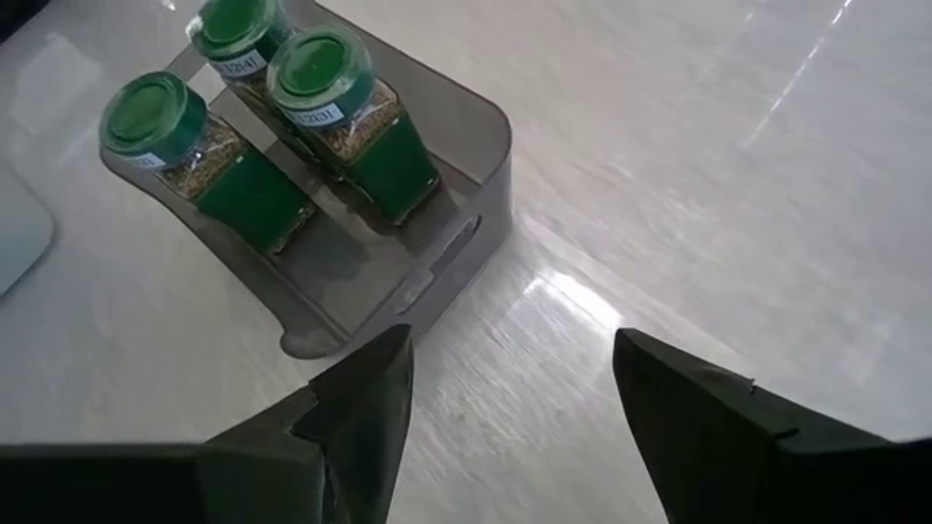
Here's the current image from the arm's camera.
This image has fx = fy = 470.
Query: Which way and how far, horizontally and vertically, to line the fingers up with the green-lidded spice jar at column 163, row 131 (millimetres)?
Result: Left 145 mm, then up 38 mm
Query: 90 mm forward along the gripper axis — would that still leave it short of the tray at column 364, row 275?
Result: Yes
Query: How far in front of the end effector tip, along its axis, is the green-lidded spice jar at column 163, row 131 (millimetres)?
Result: Roughly 117 mm
Query: left or right for the tray at column 364, row 275
Result: Left
